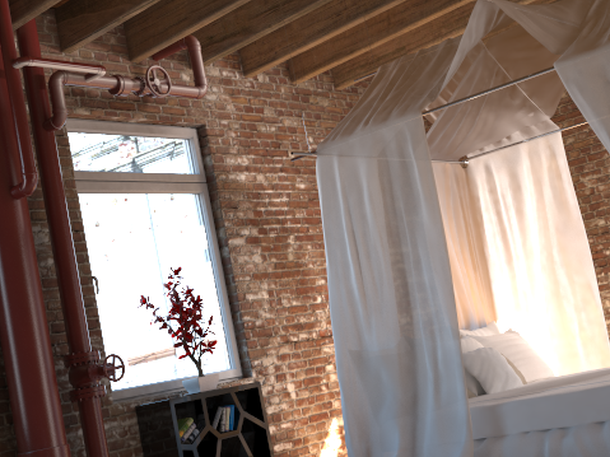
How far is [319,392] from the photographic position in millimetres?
8240

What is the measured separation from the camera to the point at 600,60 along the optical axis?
5.55 metres

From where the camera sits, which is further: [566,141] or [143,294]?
[566,141]

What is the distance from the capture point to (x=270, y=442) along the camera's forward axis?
23.8 ft

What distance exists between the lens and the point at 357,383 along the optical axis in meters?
6.39

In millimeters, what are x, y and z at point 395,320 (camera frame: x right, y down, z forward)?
(507, 511, 6260)

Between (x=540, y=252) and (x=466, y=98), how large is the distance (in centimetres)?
201

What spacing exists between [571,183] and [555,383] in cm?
171

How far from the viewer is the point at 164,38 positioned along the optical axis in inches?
287

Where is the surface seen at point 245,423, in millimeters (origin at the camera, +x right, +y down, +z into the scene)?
(-376, 1248, 7203)

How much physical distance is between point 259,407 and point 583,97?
9.79 feet

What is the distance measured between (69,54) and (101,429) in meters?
2.39

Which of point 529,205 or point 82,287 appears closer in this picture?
point 82,287

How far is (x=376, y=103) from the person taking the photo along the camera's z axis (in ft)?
21.9

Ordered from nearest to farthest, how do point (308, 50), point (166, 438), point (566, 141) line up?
1. point (166, 438)
2. point (308, 50)
3. point (566, 141)

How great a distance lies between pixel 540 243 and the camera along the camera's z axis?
7.66 meters

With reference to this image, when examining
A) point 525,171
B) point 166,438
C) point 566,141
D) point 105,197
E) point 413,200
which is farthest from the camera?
point 566,141

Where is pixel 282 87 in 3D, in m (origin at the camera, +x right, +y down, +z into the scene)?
(-0.18, -1.10, 8.76)

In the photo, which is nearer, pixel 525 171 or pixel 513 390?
pixel 513 390

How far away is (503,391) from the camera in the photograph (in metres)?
6.65

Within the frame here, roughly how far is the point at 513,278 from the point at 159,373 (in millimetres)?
2568

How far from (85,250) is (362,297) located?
1730 millimetres

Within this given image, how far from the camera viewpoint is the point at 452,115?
7349 millimetres
